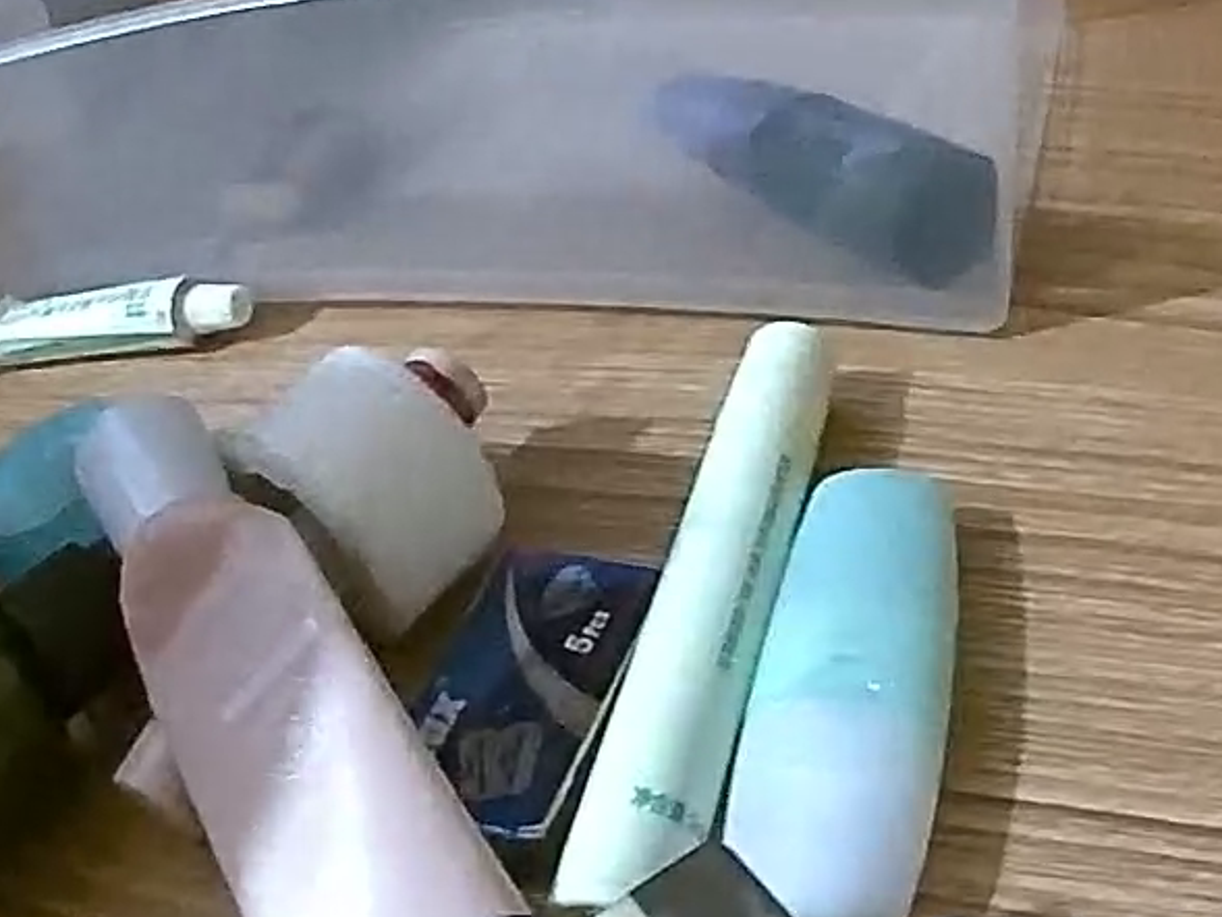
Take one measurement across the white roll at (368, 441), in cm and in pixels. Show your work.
Actual size ≈ 3.7 cm
Edges: (312, 371), (472, 569)
Size in the image = sqrt((472 - 312)^2 + (569 - 371)^2) = 255 px
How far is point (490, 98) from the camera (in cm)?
20.4
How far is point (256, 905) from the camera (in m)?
0.141
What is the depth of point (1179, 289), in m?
0.220
